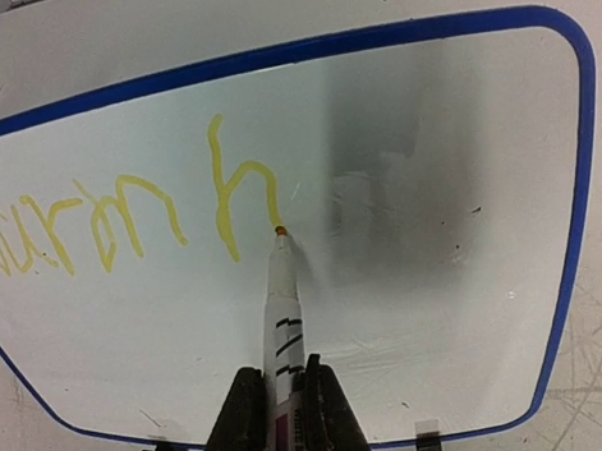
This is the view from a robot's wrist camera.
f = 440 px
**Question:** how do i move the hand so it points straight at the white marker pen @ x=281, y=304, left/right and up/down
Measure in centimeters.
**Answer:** Left by 0.3 centimeters, up by 0.4 centimeters.

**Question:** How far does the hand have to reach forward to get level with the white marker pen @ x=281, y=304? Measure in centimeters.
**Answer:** Around 2.3 centimeters.

